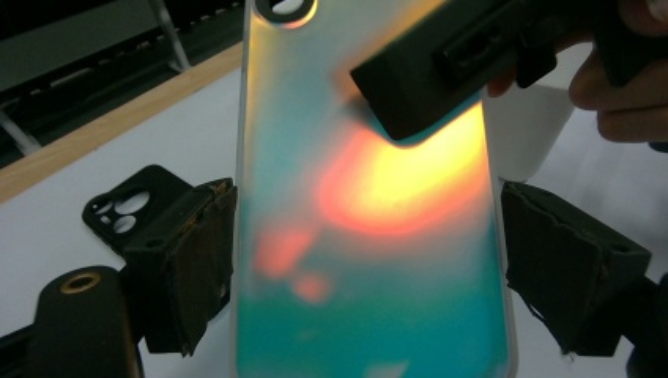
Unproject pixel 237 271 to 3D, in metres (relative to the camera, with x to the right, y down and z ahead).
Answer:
(-0.024, 0.021, 0.086)

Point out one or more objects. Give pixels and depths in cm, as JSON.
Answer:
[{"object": "black case", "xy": [125, 213], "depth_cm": 28.1}, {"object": "iridescent phone case", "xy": [371, 219], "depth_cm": 8.5}]

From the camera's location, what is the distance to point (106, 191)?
31.0cm

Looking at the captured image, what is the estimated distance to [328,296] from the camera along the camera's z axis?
83 millimetres

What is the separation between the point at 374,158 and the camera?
0.08 metres

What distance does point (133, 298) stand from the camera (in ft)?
0.21

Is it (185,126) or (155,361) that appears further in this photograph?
(185,126)

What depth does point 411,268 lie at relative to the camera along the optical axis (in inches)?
3.31

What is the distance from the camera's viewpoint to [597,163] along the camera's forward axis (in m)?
0.30

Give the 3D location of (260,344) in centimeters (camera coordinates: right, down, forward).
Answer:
(-1.7, 3.7, 8.2)

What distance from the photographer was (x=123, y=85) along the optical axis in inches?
67.28

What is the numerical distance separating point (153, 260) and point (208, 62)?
20.31 inches

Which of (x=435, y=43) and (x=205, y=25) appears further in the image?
(x=205, y=25)

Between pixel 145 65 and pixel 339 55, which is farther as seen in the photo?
pixel 145 65

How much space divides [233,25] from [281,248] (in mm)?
2324

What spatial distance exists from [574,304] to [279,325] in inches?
2.48

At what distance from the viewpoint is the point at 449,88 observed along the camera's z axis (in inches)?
3.37

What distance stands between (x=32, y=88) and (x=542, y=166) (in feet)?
5.64
